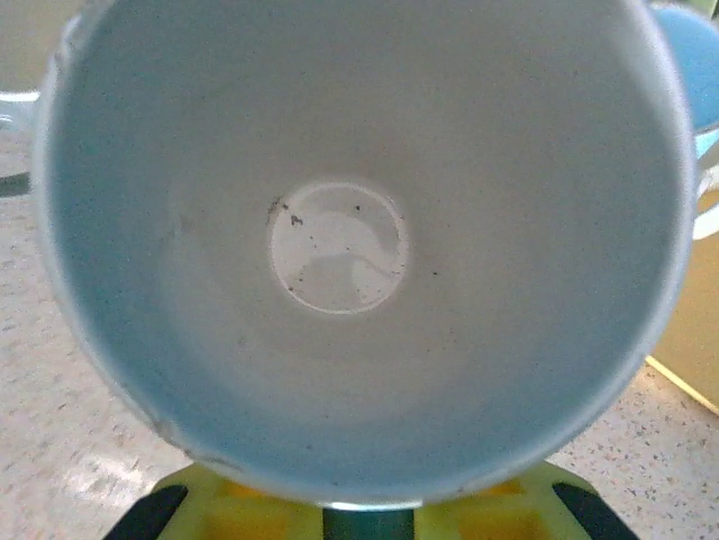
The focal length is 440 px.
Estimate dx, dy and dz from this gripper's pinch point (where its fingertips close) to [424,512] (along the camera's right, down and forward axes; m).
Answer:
(0.007, -0.004, -0.036)

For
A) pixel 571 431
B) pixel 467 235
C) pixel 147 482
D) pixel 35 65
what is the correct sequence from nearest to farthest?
1. pixel 571 431
2. pixel 467 235
3. pixel 35 65
4. pixel 147 482

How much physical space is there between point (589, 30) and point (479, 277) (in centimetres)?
5.2

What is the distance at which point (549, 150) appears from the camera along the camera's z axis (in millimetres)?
77

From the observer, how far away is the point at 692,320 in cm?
24.7

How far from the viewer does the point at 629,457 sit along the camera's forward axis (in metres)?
0.236

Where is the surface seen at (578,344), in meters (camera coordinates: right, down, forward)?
(0.031, 0.010, 0.063)

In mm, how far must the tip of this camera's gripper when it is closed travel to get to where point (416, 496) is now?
43

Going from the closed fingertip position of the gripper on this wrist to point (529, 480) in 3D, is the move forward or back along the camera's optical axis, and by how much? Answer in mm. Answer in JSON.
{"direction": "back", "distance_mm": 29}

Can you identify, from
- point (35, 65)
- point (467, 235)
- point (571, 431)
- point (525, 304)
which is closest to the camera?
point (571, 431)

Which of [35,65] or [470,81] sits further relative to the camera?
[35,65]

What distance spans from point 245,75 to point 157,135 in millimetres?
21

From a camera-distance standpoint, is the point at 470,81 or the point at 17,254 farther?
the point at 17,254

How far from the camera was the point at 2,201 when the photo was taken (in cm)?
24.6

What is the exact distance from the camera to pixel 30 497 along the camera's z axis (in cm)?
22.0

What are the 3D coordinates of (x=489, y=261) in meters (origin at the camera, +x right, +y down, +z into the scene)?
(0.028, -0.003, 0.097)

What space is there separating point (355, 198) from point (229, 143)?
6.5 cm

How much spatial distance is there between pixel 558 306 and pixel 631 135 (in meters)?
0.028

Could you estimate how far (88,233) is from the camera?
5.4cm

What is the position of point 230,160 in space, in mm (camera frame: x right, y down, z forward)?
(-29, -25, 97)

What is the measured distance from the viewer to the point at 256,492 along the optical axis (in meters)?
0.060

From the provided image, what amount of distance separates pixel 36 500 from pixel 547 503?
0.861 feet

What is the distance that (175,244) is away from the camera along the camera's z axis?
80mm

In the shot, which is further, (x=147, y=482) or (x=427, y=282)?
(x=147, y=482)

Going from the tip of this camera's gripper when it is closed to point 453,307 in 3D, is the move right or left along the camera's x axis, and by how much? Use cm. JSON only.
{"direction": "right", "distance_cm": 2.0}

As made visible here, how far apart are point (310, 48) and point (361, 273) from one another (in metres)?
0.081

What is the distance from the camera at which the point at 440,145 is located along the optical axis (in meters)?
0.104
